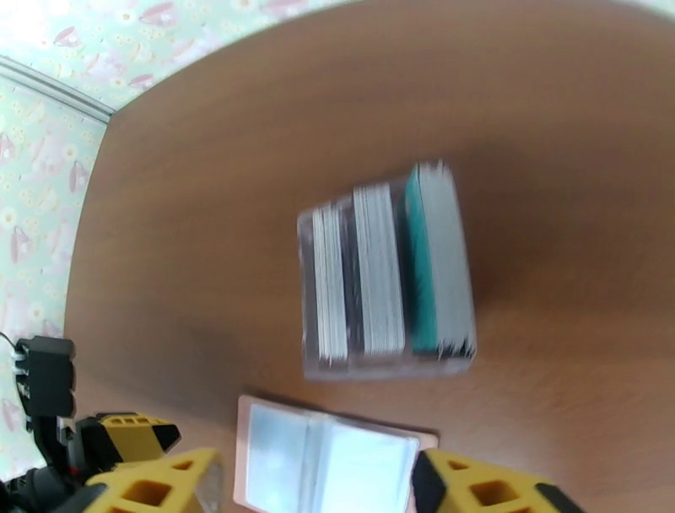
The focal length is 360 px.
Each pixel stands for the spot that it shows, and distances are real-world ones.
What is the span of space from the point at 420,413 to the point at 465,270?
0.116 m

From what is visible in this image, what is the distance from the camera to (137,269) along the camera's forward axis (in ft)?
1.250

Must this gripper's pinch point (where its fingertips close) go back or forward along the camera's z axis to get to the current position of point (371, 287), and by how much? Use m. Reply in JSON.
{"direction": "forward", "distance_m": 0.091}

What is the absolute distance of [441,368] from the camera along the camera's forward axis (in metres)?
0.223

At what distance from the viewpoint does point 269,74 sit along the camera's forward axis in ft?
1.106

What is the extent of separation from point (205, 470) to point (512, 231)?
222mm

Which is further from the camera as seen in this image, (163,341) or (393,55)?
(163,341)

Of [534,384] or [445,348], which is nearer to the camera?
[445,348]

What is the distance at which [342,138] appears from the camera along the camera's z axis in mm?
282

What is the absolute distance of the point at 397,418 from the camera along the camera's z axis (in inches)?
9.04

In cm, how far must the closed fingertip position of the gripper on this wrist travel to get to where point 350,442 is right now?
16.5

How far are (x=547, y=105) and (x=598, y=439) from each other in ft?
0.809

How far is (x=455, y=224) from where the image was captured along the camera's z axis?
16.0 centimetres

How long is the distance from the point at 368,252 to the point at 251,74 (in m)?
0.297

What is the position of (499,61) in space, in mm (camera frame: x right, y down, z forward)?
(143, -185, 230)

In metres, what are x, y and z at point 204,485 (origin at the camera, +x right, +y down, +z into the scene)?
(-0.031, 0.050, 0.071)

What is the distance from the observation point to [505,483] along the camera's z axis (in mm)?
66

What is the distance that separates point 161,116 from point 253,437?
0.430 meters

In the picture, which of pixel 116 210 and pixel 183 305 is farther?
pixel 116 210

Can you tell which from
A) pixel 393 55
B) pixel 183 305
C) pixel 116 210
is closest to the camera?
pixel 393 55

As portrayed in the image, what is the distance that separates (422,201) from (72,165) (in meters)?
0.668

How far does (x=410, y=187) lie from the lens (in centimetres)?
17.9

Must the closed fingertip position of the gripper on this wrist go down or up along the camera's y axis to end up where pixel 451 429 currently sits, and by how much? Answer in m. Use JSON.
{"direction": "down", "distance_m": 0.051}

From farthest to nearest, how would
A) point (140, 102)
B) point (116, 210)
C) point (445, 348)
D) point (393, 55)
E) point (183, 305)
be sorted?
1. point (140, 102)
2. point (116, 210)
3. point (183, 305)
4. point (393, 55)
5. point (445, 348)

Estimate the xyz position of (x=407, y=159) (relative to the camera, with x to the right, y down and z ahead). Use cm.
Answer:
(5.7, -9.0, 25.4)

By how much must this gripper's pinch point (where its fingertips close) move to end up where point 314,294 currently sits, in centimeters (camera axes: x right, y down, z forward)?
(-1.3, -3.9, 12.8)

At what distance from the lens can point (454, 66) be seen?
0.811 ft
